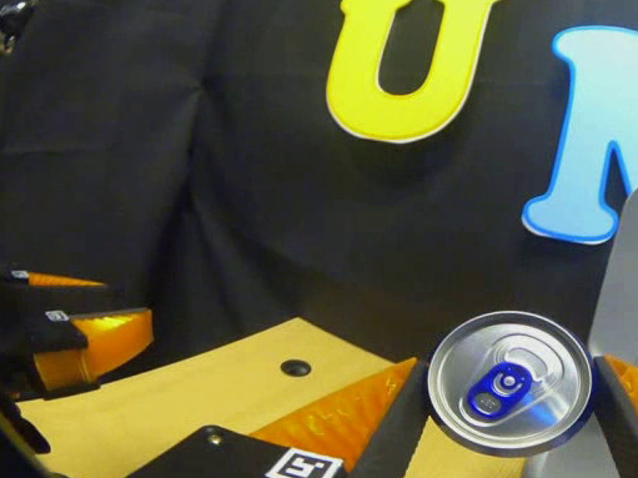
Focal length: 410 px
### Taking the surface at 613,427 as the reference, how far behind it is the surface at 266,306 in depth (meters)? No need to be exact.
0.78 m.

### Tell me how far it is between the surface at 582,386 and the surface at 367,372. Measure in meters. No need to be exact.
0.58 m.

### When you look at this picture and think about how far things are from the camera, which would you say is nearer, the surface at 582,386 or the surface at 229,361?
The surface at 582,386.

